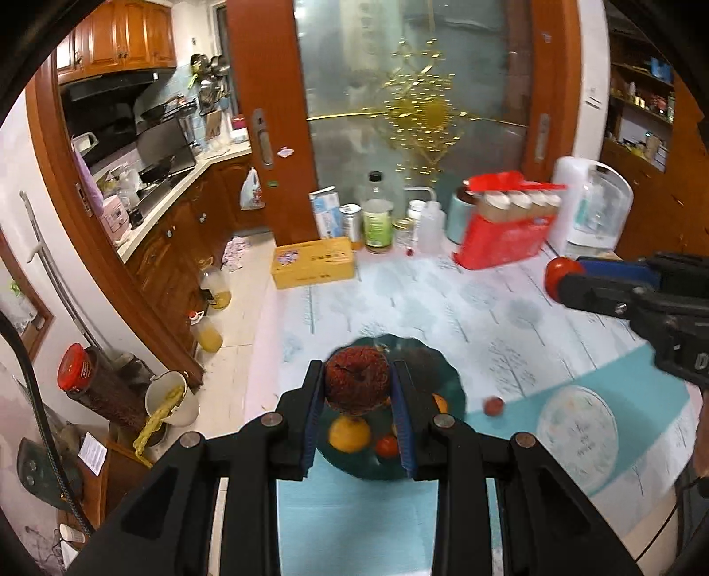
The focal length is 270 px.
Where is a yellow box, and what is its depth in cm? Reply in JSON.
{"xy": [314, 262], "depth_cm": 57.6}
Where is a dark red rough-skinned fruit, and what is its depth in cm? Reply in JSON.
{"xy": [356, 382], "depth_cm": 10.5}
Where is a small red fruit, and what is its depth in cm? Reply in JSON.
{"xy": [493, 406], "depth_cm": 34.7}
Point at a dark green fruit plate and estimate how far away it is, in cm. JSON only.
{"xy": [445, 377], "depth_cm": 40.0}
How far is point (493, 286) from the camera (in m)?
0.56
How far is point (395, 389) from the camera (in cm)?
10.3
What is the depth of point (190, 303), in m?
1.35
